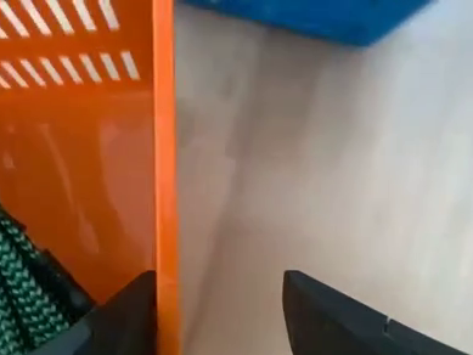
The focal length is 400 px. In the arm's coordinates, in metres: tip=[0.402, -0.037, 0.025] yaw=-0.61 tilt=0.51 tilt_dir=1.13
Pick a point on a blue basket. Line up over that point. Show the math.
Blue basket: pixel (352, 22)
Where the gripper would land: (226, 289)
Offset right in the image ~ 0.042 m
Offset up in the image ~ 0.083 m
Image right, in the arm's axes = (cos(yaw), sin(yaw)) = (cos(-0.61), sin(-0.61)) = (0.820, -0.573)
Image up, in the arm's axes = (-sin(yaw), cos(yaw)) = (0.573, 0.820)
Move = offset right * image right + offset up * image up = 0.042 * (0.820, -0.573) + 0.083 * (0.573, 0.820) = (0.082, 0.044) m
Goal = tip + move = (0.402, -0.037) + (0.082, 0.044) = (0.484, 0.007) m
Distance to move = sqrt(0.082**2 + 0.044**2) = 0.093 m
Lined up already (within 0.02 m)? 0.093 >= 0.02, so no
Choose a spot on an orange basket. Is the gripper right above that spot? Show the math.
Orange basket: pixel (57, 65)
Where the gripper would land: (226, 289)
Offset right in the image ~ -0.054 m
Offset up in the image ~ 0.075 m
Image right, in the arm's axes = (cos(yaw), sin(yaw)) = (cos(-0.61), sin(-0.61)) = (0.820, -0.573)
Image up, in the arm's axes = (-sin(yaw), cos(yaw)) = (0.573, 0.820)
Move = offset right * image right + offset up * image up = -0.054 * (0.820, -0.573) + 0.075 * (0.573, 0.820) = (-0.001, 0.092) m
Goal = tip + move = (0.402, -0.037) + (-0.001, 0.092) = (0.401, 0.055) m
Distance to move = sqrt((-0.001)**2 + 0.092**2) = 0.092 m
Lined up (within 0.02 m)? 0.092 >= 0.02, so no
